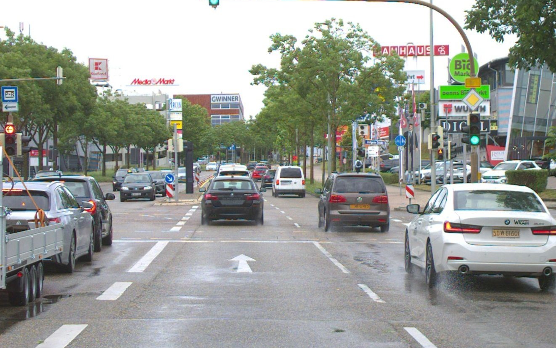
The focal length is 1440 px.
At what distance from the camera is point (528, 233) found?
1856 cm

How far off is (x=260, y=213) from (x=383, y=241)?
28.0 feet

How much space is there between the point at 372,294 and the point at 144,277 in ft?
14.2

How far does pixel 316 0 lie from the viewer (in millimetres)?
36771

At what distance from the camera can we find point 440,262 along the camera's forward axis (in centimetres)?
2008

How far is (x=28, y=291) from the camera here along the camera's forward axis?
14.9m

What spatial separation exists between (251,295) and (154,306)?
1.89 metres

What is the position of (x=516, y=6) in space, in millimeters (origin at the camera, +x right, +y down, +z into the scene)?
(4475, -3107, 27111)

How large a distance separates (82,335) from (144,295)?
475 centimetres

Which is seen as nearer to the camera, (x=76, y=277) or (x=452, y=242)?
(x=452, y=242)

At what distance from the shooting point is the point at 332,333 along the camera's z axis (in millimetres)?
14331

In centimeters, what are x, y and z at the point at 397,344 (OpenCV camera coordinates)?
(109, 154, 1315)

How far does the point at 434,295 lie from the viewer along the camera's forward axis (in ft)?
60.6

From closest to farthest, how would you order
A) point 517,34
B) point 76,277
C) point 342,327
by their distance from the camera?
point 342,327, point 76,277, point 517,34

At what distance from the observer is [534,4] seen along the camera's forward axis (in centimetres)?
2452

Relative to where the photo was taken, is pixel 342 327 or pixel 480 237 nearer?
pixel 342 327

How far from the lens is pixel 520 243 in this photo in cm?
1861

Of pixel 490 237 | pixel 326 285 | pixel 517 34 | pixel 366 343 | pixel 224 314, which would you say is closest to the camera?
pixel 366 343

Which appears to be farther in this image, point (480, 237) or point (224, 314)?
point (480, 237)

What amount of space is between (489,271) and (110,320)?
18.7 feet

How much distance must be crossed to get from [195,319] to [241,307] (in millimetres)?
1532

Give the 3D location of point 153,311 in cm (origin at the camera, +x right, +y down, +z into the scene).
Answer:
(-142, 155, 1632)

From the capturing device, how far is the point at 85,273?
73.7 ft
